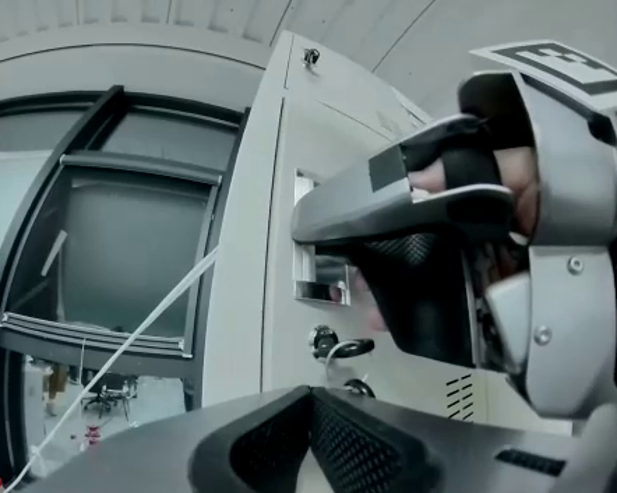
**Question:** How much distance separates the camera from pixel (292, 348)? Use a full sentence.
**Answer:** Along the camera's viewing axis, pixel (292, 348) is 11.1 cm out.

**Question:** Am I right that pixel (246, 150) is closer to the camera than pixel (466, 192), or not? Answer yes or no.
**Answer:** no

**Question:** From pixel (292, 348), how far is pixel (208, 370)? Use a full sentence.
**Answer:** A string stretched from pixel (292, 348) to pixel (208, 370) would measure 4.8 cm.

